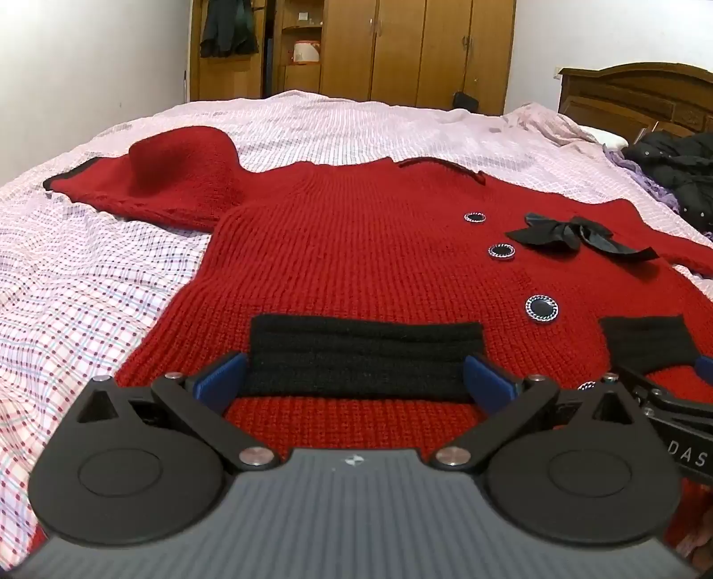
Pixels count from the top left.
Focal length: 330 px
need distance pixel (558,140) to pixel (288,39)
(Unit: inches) 102.9
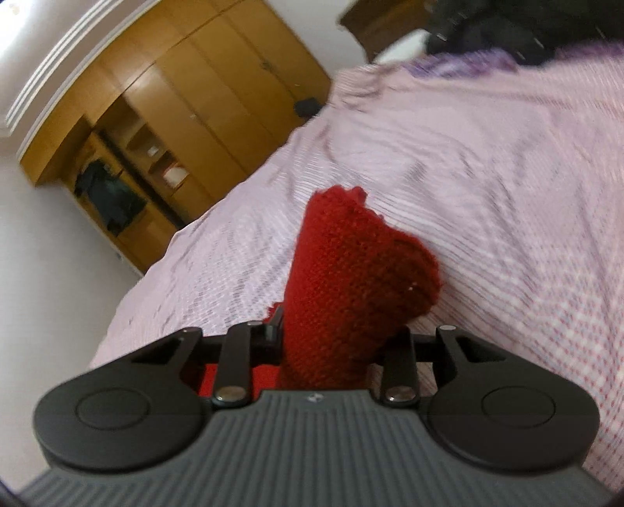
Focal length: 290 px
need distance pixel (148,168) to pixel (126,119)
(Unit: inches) 24.9
